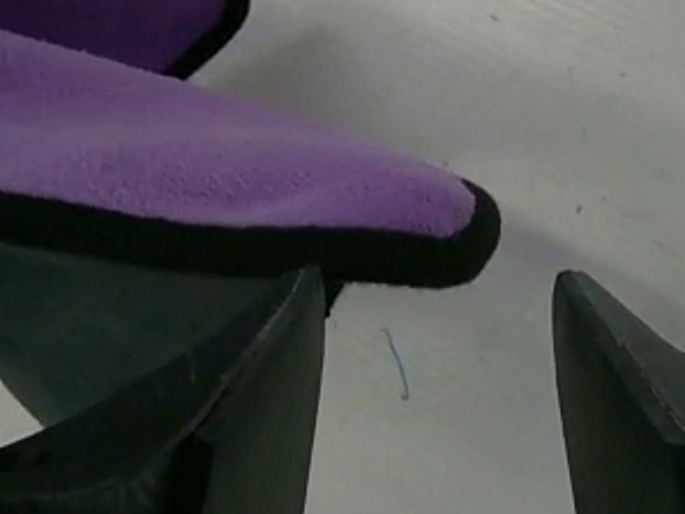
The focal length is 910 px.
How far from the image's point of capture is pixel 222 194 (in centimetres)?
15.8

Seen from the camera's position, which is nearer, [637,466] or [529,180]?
[637,466]

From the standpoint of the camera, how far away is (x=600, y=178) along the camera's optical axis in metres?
0.26

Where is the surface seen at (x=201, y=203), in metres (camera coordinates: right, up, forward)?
(-0.023, 0.009, 0.156)

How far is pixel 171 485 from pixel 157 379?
1.09 inches

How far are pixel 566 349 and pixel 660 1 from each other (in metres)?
0.15

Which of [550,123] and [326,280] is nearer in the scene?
[326,280]

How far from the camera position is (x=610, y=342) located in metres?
0.11

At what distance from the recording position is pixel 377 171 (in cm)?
16.8

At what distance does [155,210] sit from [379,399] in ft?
0.54

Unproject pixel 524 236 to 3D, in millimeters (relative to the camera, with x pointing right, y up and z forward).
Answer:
(56, 6, 275)

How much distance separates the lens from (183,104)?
0.18 m

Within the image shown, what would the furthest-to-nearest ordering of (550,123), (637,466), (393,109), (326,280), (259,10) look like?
1. (259,10)
2. (393,109)
3. (550,123)
4. (326,280)
5. (637,466)

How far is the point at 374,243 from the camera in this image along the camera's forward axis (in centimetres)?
15.7

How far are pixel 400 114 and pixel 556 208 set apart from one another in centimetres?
6.1

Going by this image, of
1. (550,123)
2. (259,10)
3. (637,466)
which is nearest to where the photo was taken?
(637,466)

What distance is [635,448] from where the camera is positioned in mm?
90

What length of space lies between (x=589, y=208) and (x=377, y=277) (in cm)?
12.6

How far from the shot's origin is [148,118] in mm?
171

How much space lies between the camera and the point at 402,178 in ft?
0.55

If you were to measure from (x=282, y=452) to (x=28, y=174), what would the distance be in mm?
65

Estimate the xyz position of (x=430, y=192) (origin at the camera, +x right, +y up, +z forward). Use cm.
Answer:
(1.7, 1.2, 16.8)
